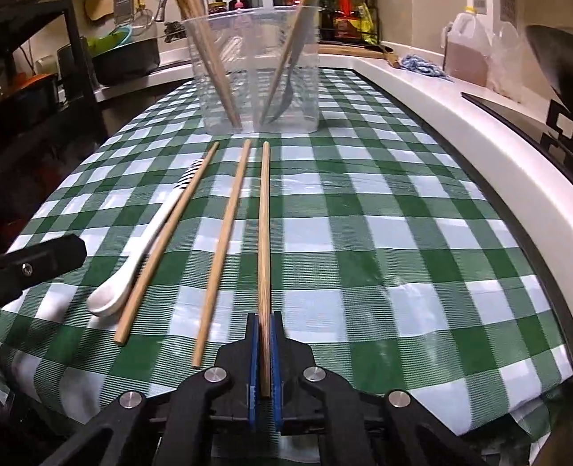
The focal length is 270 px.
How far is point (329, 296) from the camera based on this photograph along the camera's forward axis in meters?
0.141

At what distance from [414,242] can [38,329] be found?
0.853ft

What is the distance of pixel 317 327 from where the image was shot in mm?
128

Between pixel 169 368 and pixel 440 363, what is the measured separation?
13.0 centimetres

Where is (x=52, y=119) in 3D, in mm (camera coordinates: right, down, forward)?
(-655, -351, 517)

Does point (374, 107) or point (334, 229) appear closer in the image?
point (334, 229)

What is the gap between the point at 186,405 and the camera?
0.191 feet

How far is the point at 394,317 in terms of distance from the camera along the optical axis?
0.425 feet

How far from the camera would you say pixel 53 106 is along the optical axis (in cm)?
53.0

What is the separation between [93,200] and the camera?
22.5cm

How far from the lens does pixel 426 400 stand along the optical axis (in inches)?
3.71

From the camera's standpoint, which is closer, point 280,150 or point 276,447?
point 276,447

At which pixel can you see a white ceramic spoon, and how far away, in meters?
[139, 258], 0.157 meters

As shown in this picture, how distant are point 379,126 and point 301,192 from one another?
19.7 cm

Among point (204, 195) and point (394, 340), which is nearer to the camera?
point (394, 340)

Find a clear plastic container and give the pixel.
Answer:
(259, 71)

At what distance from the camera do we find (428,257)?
159 millimetres

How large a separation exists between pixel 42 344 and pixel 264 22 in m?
0.339

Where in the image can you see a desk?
(353, 240)

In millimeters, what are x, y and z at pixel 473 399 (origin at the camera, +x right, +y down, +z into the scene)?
(92, 75, 89)
